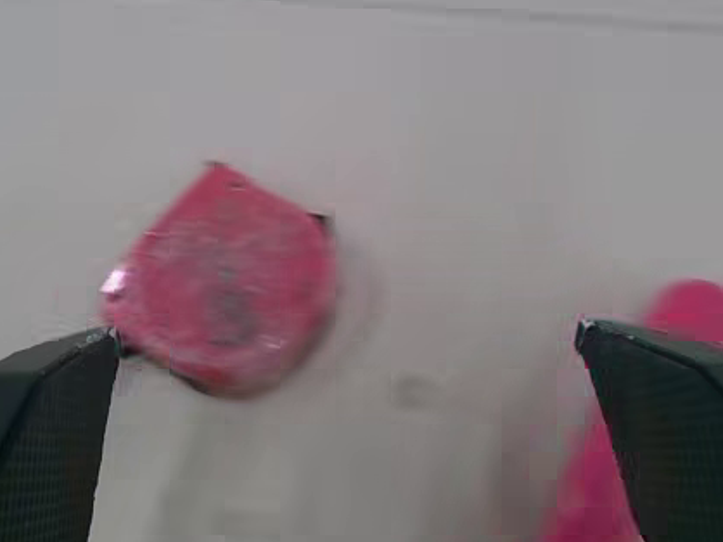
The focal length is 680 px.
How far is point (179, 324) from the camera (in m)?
0.18
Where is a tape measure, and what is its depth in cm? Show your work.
Pixel: (225, 279)
Edge pixels: (174, 372), (280, 196)
Size in pixels = sqrt((280 - 174)**2 + (372 - 196)**2) = 205 px
Actual size ~ 5.8 cm
Distance from the camera = focal length * actual size / size in pixels = 680 * 5.8 / 205 = 19.2 cm
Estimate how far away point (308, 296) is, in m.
0.18
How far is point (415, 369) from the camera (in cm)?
18.0
